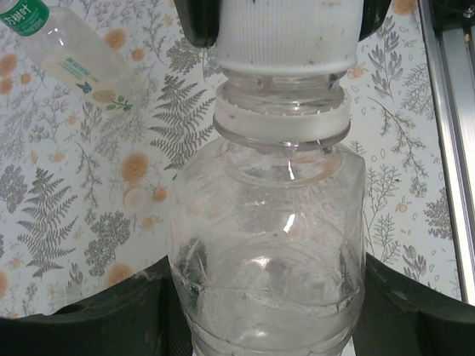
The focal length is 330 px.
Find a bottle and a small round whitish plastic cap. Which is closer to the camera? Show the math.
Bottle: at (60, 43), depth ≈ 33.8 cm
Small round whitish plastic cap: at (269, 37), depth ≈ 6.3 cm
Compare the depths: 6.3 < 33.8
Closer to the camera: small round whitish plastic cap
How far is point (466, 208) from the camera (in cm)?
33.5
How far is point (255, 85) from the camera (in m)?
0.071
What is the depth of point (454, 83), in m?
0.366
